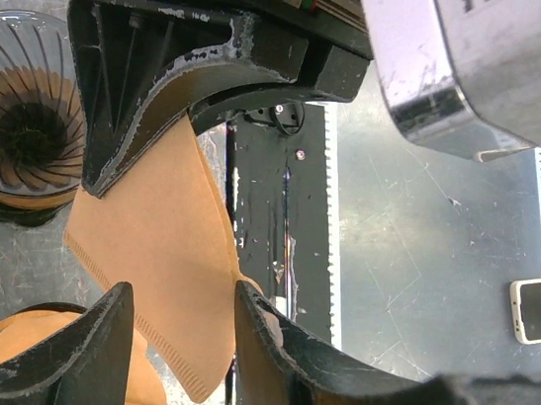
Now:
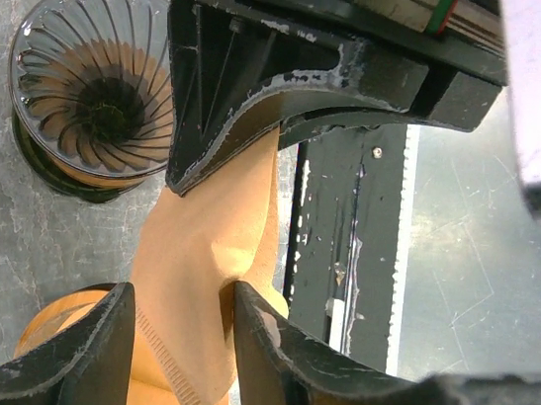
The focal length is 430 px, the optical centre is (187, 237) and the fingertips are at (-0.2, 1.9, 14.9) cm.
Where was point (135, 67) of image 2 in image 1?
[52, 91]
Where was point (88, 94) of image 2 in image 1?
[9, 120]
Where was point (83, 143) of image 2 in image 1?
[5, 167]
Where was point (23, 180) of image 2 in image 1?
out of view
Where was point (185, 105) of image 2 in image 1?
[94, 106]
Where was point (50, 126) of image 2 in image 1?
out of view
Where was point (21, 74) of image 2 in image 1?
out of view
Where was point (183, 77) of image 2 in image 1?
[89, 79]
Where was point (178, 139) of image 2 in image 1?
[91, 141]
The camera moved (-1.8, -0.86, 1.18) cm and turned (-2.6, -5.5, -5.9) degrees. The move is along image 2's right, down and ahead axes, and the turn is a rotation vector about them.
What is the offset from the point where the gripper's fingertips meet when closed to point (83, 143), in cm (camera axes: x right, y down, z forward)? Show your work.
Match in image 1: (5, 167)
Lens distortion: small
Corrected for the turn = (5, 167) rotated by (2.6, 5.5, 5.9) degrees = (59, 134)
Parallax in x = 59 - 83 = -24 px
Pixels from centre = 59 - 187 = -128 px
Depth = (focal length · move right - pixels from centre · move ahead) / parallax = (430 · (-1.8) - (-128) · 1.18) / (-24) = (-774 - (-151.04)) / (-24) = -622.96 / (-24) = 26.0 cm
Right of the camera = (x - centre x) · depth / focal length = (83 - 187) · 26.0 / 430 = -6.3 cm
Down from the camera = (y - centre y) · depth / focal length = (143 - 237) · 26.0 / 430 = -5.7 cm
Offset = (right, down, depth) - fingertips = (-6.3, -5.7, 26.0) - (-0.2, 1.9, 14.9) = (-6.1, -7.6, 11.1) cm
Would the fingertips close on that exact spot? no
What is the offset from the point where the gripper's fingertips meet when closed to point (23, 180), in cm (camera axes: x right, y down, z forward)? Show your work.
Match in image 1: out of view, so can't triangulate
Depth ≈ 35.9 cm
Right of the camera = (x - centre x) · depth / focal length = (23 - 187) · 35.9 / 430 = -13.7 cm
Down from the camera = (y - centre y) · depth / focal length = (180 - 237) · 35.9 / 430 = -4.8 cm
Offset = (right, down, depth) - fingertips = (-13.7, -4.8, 35.9) - (-0.2, 1.9, 14.9) = (-13.5, -6.7, 21.0) cm
Would the fingertips close on that exact spot? no
